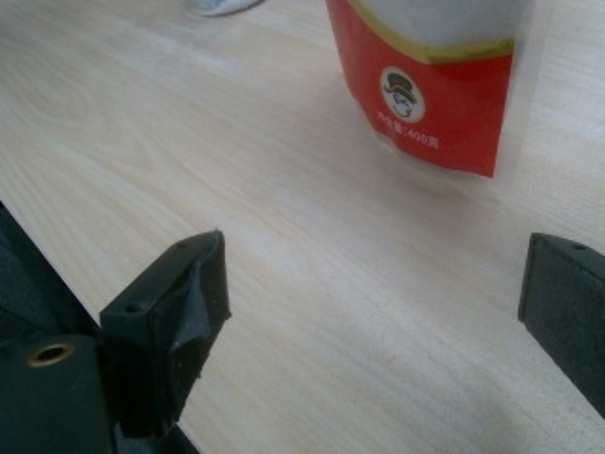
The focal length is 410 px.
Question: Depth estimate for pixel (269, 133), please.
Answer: 216 mm

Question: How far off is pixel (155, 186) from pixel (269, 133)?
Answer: 63 mm

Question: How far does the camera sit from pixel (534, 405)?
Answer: 115 mm

